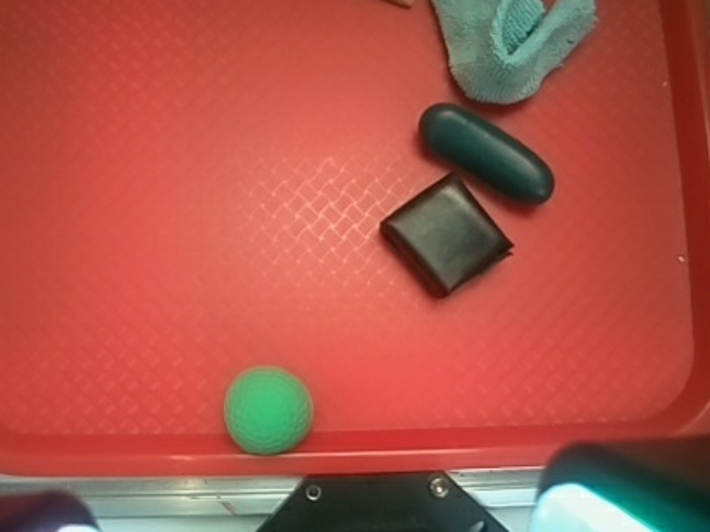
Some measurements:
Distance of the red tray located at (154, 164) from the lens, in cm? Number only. 29.3
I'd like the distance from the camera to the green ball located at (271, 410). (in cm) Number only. 24.2
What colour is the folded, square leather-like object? Black or very dark brown
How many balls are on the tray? One
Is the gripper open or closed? Open
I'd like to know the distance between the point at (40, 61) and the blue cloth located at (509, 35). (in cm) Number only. 23.9
